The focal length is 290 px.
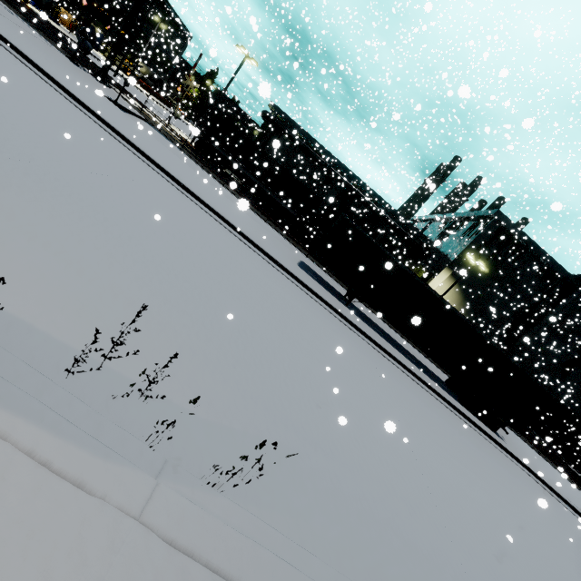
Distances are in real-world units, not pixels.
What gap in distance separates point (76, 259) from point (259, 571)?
15.5 ft

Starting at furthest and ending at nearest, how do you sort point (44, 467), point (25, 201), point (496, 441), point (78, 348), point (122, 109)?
point (122, 109)
point (496, 441)
point (25, 201)
point (78, 348)
point (44, 467)

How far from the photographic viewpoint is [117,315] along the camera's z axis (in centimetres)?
420

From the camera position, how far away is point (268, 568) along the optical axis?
2.58 m

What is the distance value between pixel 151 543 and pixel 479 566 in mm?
6510

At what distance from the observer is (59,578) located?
1.76 meters

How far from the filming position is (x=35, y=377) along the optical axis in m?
2.74

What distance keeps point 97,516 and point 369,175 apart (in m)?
12.4

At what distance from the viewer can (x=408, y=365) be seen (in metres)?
15.1

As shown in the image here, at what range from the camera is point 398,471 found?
6180 mm

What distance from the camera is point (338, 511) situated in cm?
409

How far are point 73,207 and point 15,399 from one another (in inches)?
186

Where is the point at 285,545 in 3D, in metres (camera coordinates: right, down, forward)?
(-0.05, 2.71, 3.09)

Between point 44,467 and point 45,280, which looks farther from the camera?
point 45,280

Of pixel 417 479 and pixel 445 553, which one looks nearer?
pixel 445 553

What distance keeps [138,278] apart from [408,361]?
14.5m

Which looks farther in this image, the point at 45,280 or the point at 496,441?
the point at 496,441

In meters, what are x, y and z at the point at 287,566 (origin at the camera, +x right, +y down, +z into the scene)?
(-0.03, 2.57, 2.70)

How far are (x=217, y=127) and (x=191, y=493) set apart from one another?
29.3 m

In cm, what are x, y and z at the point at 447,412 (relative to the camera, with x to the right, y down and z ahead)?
(738, 576, 1370)

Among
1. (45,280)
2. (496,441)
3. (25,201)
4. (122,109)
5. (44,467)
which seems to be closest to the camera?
(44,467)

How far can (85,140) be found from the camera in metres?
9.42

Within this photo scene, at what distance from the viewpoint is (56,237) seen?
4.68m
